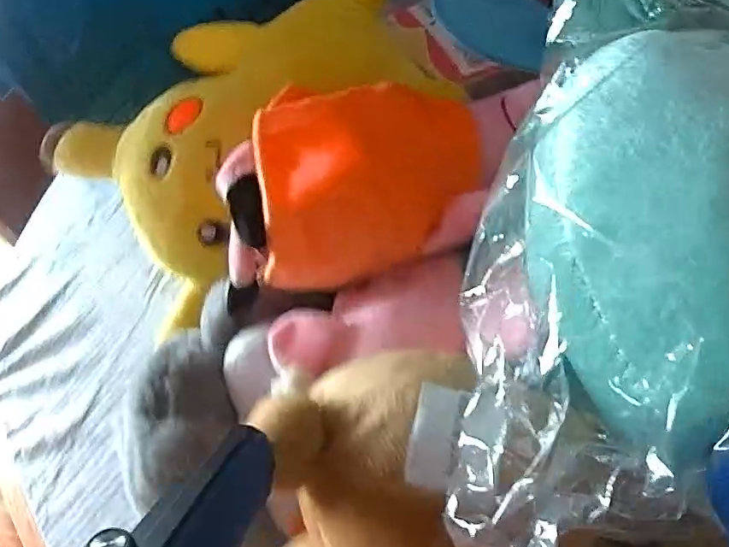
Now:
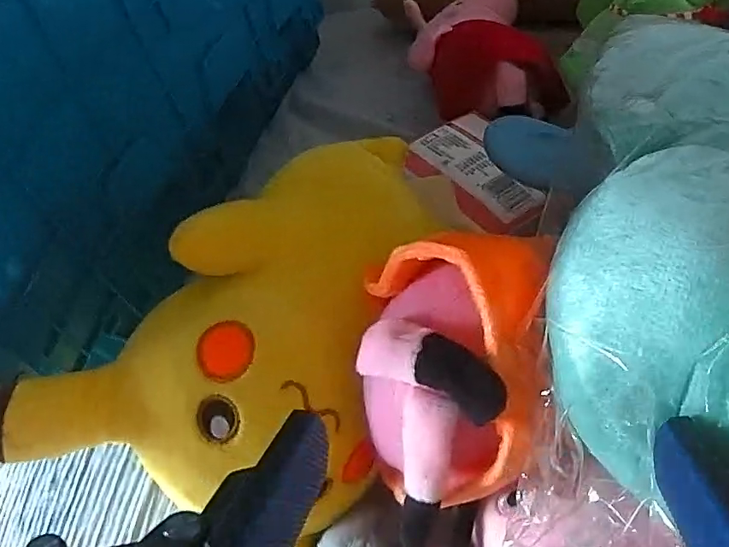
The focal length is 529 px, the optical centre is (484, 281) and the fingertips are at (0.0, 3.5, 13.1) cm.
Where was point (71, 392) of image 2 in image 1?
[98, 136]
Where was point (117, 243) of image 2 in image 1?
[152, 44]
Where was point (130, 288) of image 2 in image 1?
[157, 77]
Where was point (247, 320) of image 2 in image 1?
[204, 99]
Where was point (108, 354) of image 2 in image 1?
[128, 117]
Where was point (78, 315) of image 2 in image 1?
[116, 89]
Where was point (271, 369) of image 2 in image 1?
[203, 132]
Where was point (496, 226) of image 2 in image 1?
[455, 75]
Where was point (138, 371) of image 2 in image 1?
[131, 125]
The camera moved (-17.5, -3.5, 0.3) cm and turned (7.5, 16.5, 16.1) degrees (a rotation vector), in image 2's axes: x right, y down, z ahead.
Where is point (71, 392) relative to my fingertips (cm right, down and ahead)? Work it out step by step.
Match in image 1: (98, 136)
Lens distortion: too large to triangulate
Depth ≈ 18.5 cm
Right of the camera ≈ -19.1 cm
Down from the camera ≈ 5.1 cm
From the fingertips = (right, down, depth) − fingertips = (-19.1, 5.1, 18.5) − (0.0, 3.5, 13.1) = (-19.1, 1.6, 5.4) cm
Between the fingers? no
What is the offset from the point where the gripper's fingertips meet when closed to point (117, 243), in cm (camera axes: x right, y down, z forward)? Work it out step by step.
Match in image 1: (152, 44)
Lens distortion: too large to triangulate
Depth ≈ 26.1 cm
Right of the camera ≈ -22.1 cm
Down from the camera ≈ -2.3 cm
From the fingertips = (right, down, depth) − fingertips = (-22.1, -2.3, 26.1) − (0.0, 3.5, 13.1) = (-22.1, -5.8, 13.0) cm
Between the fingers? no
